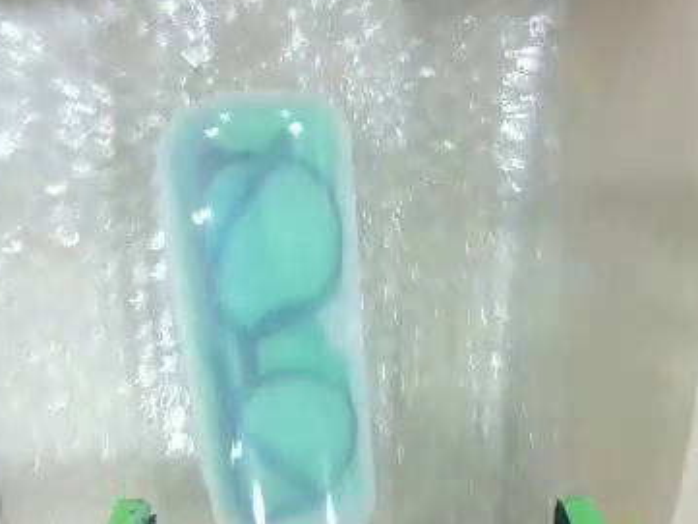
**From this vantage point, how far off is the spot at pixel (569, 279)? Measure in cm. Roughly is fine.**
23

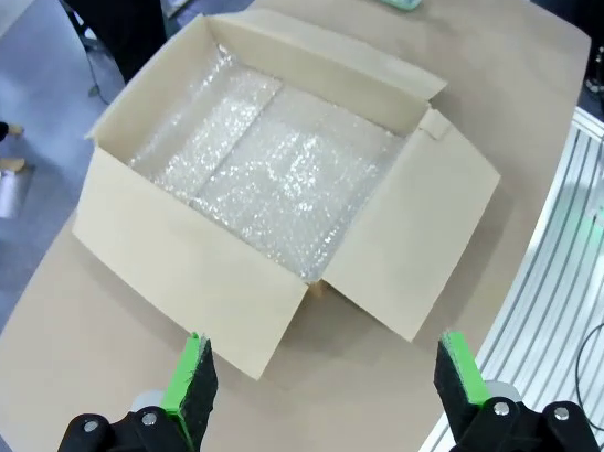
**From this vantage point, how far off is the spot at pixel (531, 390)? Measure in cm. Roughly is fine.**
54

